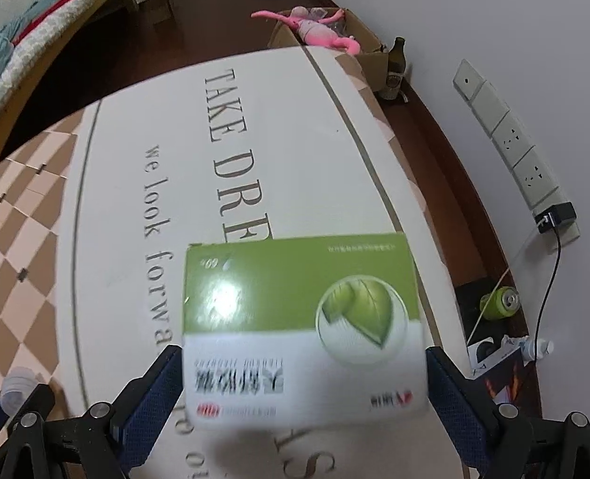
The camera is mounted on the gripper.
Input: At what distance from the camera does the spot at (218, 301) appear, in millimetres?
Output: 98 millimetres
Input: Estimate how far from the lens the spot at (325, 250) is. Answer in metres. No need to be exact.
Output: 0.10 metres
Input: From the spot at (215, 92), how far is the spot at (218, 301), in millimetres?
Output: 205 millimetres
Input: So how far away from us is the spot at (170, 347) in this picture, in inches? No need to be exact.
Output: 4 inches
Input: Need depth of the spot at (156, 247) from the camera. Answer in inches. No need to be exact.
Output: 7 inches
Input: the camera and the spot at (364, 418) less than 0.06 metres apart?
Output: no
